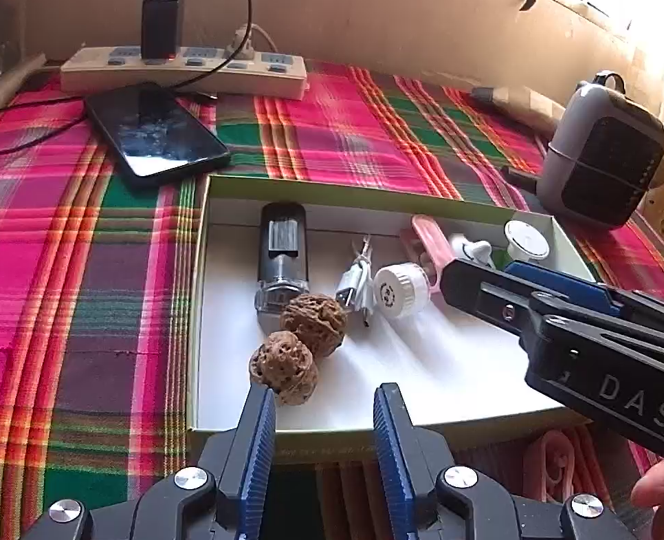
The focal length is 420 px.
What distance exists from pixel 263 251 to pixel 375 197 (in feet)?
0.261

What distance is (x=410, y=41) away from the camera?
54.0 cm

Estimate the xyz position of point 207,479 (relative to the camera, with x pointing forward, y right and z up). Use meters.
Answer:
(0.076, -0.025, -0.042)

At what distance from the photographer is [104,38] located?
438mm

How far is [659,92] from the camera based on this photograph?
449 mm

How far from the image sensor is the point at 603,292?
0.153 metres

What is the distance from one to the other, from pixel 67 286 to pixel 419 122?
380 millimetres

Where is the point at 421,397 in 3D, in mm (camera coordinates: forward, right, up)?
(196, 44, -61)

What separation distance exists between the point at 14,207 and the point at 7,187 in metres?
0.028

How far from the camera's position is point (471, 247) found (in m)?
0.247

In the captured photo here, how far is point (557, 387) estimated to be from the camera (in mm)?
89

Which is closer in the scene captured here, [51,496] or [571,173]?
[51,496]

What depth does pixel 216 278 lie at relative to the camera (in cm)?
21.8

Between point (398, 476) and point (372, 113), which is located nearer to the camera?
point (398, 476)

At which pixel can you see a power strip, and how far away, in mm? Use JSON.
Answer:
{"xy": [186, 73], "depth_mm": 362}

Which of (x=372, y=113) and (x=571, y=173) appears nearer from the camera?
(x=571, y=173)

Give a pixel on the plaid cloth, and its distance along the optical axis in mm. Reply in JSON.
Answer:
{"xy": [1, 303], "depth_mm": 173}

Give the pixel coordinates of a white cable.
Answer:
(358,279)

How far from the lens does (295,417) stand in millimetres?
174

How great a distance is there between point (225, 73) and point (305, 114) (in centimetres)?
9.0

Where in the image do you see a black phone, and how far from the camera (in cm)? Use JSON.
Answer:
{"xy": [155, 138], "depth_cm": 28.7}
